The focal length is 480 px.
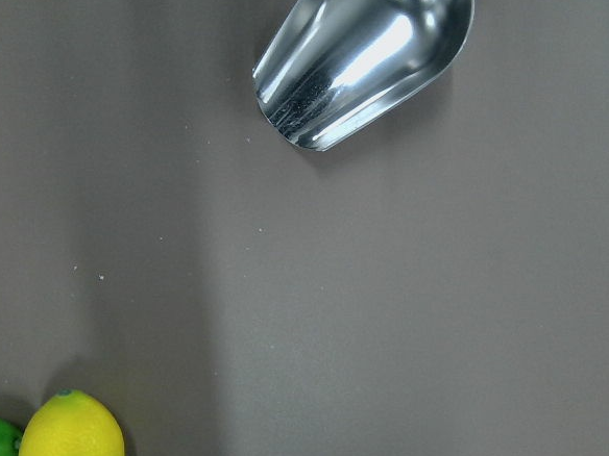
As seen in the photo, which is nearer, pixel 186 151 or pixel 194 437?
pixel 186 151

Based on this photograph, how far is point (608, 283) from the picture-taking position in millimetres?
355

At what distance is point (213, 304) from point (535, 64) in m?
0.283

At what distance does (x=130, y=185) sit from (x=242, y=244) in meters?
0.088

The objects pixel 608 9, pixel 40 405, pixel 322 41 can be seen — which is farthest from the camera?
pixel 40 405

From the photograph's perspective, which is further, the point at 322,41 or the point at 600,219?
the point at 600,219

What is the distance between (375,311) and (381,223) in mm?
66

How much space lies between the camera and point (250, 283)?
1.145ft

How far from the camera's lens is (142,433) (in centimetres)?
36.1

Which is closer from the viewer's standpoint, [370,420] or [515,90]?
[515,90]

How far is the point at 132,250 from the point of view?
1.129 ft

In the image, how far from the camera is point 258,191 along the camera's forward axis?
34.1cm

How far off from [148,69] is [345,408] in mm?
283

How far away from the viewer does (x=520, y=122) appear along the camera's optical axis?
339 millimetres

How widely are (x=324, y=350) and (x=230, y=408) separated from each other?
8.4 cm

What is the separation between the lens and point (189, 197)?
34.1 centimetres

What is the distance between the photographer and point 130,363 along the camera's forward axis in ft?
1.162

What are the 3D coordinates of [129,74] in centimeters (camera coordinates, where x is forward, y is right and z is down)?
(33.0, -11.9, -10.5)

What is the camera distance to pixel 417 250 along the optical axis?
13.73 inches

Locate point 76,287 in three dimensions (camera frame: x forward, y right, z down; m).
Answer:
(0.346, -0.164, 0.043)

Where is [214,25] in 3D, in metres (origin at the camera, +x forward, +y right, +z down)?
(0.328, -0.061, -0.137)

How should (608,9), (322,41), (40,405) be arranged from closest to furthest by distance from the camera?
1. (322,41)
2. (608,9)
3. (40,405)

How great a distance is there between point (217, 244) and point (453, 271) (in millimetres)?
172
